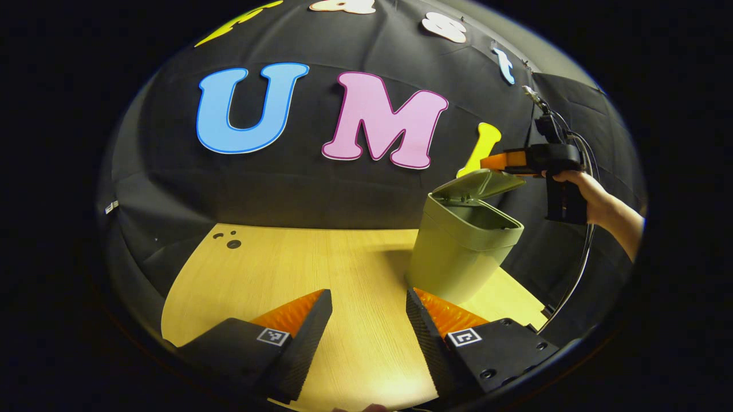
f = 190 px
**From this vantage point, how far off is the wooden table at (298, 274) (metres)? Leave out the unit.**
0.461

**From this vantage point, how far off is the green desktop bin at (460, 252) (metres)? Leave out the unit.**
0.315

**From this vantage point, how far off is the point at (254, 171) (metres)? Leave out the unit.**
0.457

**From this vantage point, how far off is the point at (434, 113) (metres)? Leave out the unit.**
0.482

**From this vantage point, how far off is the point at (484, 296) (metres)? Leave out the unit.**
0.444

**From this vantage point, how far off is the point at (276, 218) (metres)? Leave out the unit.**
0.585

